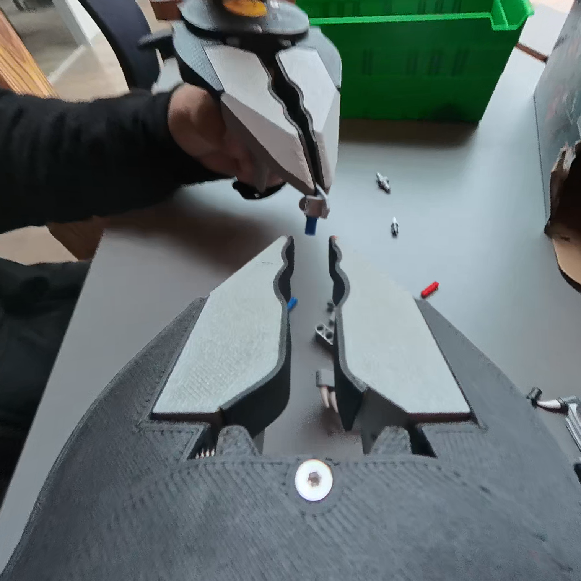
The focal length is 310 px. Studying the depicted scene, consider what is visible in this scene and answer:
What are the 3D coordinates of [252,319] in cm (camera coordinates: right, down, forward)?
(-1.0, 0.8, 8.9)

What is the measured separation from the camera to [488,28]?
0.252 meters

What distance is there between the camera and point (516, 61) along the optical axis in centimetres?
41.3

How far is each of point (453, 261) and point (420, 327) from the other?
0.561 ft

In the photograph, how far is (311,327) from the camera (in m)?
0.212

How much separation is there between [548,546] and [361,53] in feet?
1.283

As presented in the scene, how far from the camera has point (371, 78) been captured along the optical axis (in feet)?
1.058

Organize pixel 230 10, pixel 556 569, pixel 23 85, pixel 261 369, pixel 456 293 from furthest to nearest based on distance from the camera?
pixel 23 85, pixel 456 293, pixel 230 10, pixel 261 369, pixel 556 569

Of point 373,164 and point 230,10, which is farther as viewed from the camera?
point 373,164

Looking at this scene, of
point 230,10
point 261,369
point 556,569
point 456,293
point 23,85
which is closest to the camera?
point 556,569

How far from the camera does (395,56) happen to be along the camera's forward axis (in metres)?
0.297

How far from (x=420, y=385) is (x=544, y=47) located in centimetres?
64.4

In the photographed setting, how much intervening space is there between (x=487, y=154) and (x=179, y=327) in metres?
0.348

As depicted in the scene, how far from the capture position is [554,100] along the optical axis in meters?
0.269

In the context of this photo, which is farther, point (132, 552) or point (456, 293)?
point (456, 293)

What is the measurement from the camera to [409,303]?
0.092m

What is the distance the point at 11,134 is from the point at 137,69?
3.009 feet

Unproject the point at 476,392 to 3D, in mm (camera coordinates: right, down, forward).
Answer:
(41, 22, 67)

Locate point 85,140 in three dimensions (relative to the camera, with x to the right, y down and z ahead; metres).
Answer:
(-0.180, -0.133, 0.279)

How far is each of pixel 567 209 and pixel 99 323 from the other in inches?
15.08

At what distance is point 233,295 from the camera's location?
98 millimetres

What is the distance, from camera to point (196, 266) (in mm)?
261

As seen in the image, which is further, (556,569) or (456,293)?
(456,293)
